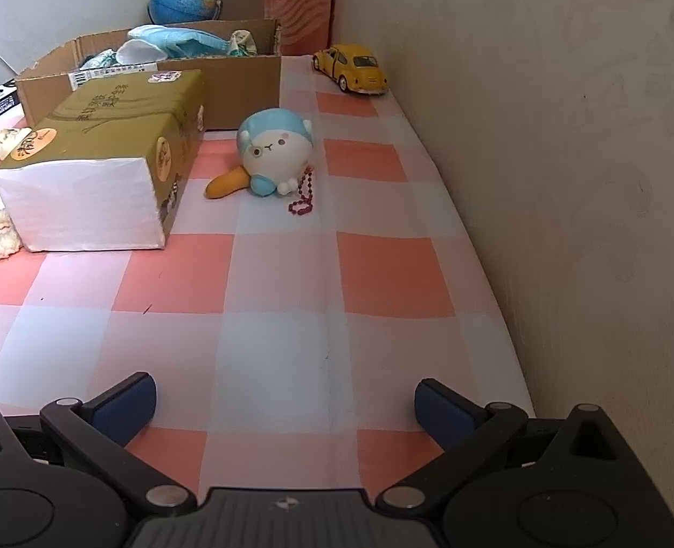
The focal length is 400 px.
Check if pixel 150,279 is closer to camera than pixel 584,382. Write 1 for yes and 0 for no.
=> 0
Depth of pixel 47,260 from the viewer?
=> 184mm
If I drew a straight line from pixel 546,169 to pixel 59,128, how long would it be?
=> 254mm
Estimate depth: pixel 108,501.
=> 46mm
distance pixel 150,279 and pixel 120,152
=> 64mm
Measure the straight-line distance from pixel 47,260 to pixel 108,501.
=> 193mm
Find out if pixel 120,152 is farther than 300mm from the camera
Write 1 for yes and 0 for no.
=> 0
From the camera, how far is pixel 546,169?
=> 170mm
